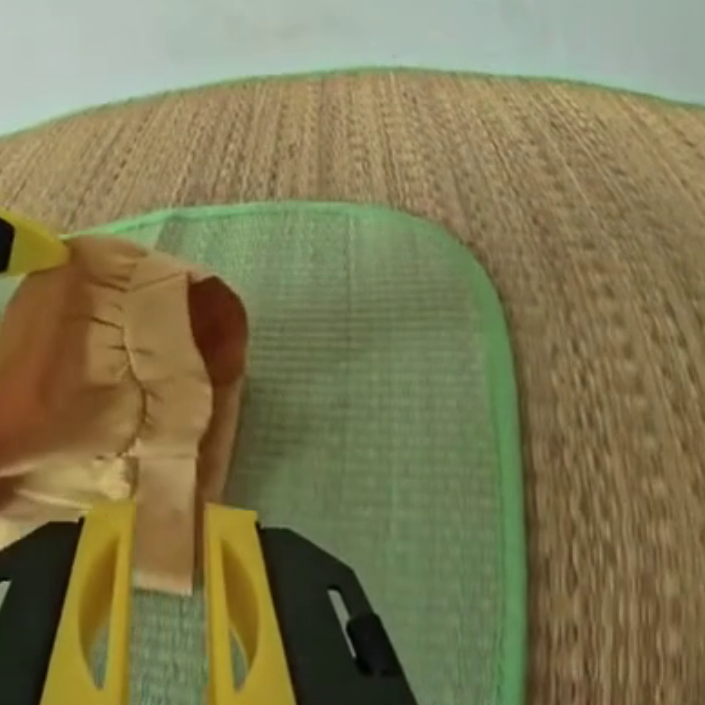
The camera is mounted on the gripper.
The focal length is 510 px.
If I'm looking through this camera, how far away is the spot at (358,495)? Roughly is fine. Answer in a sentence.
From the viewpoint of this photo, the spot at (358,495) is 0.29m away.
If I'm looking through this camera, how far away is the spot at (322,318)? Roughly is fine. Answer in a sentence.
From the viewpoint of this photo, the spot at (322,318) is 0.38m away.
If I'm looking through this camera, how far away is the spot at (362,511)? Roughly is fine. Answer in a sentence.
From the viewpoint of this photo, the spot at (362,511) is 0.28m away.
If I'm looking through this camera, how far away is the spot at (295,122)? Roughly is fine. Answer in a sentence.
From the viewpoint of this photo, the spot at (295,122) is 0.61m away.
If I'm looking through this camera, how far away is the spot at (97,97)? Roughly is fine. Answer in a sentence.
From the viewpoint of this photo, the spot at (97,97) is 0.74m away.
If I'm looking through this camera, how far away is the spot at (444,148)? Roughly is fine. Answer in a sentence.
From the viewpoint of this photo, the spot at (444,148) is 0.55m away.
